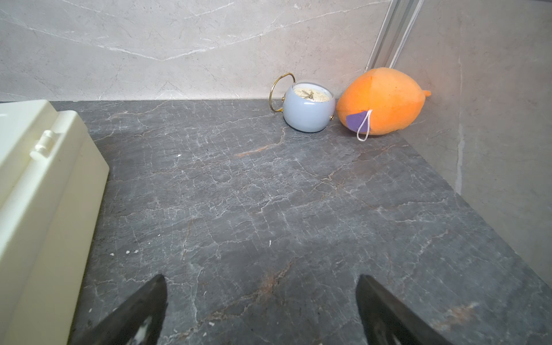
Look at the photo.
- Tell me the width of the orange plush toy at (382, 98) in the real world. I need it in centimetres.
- ~10.2 centimetres
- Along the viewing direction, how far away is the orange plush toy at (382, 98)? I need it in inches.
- ~10.6 inches
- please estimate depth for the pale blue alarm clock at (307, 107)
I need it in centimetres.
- ~30.2 centimetres
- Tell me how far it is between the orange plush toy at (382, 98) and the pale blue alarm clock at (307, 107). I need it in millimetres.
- ~104 millimetres
